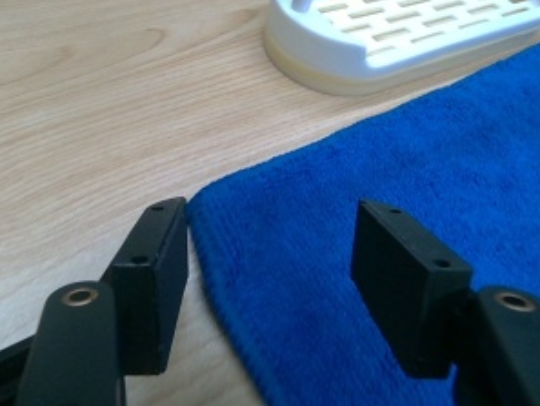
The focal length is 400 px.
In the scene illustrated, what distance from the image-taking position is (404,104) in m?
0.175

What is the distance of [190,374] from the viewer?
10.4 cm

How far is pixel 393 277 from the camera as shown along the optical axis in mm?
82

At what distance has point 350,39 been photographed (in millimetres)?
157

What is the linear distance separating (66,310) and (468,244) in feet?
0.425

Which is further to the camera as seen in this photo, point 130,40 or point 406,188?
point 130,40

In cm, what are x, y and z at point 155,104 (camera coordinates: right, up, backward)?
(-4.6, 3.9, -15.4)

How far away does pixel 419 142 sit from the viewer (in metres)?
0.164

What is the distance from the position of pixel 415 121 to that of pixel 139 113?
0.113 meters

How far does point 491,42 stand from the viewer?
7.95 inches

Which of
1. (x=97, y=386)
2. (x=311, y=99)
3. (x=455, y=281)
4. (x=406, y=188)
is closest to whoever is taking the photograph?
(x=97, y=386)

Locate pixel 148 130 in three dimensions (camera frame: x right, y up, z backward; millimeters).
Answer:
(-46, 28, -146)

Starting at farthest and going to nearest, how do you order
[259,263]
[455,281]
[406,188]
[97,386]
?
[406,188]
[259,263]
[455,281]
[97,386]

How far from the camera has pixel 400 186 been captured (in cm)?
14.9

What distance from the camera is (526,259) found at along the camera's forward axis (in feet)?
0.469

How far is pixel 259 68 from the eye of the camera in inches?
6.96

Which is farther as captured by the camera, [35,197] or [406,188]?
[406,188]

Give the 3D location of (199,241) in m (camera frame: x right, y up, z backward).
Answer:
(-0.022, -0.012, -0.118)

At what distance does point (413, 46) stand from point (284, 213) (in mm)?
103

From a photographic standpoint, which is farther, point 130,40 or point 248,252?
point 130,40

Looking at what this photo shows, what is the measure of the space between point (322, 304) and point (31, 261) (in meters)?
0.088

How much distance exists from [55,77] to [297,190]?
0.353 feet

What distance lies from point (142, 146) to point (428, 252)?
4.13 inches
